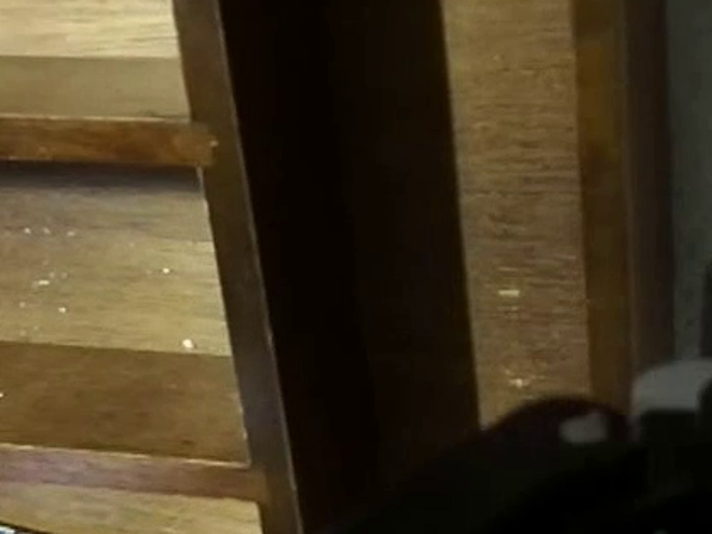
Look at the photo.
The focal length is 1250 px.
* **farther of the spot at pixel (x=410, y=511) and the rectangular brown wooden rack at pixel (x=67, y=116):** the rectangular brown wooden rack at pixel (x=67, y=116)
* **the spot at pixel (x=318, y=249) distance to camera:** 261mm
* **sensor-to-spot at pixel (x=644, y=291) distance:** 224mm
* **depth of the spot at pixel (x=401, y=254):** 275mm
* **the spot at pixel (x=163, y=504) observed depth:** 314mm
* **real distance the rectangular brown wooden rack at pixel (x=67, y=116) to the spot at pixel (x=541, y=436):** 146mm
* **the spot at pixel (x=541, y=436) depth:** 119mm
